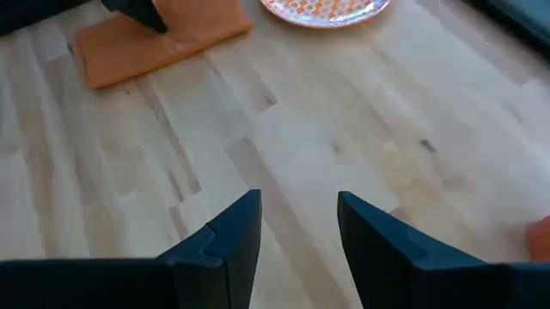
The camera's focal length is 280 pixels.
**Need the left-right offset of the fabric at (125, 50) wrt the fingertips.
1: right: 8.7 inches 2: left: 8.7 inches**
2: left: 8.7 inches

**What forward advance puts the fingertips level with the fabric at (125, 50)?
1: 7.3 inches 2: 12.5 inches**
2: 12.5 inches

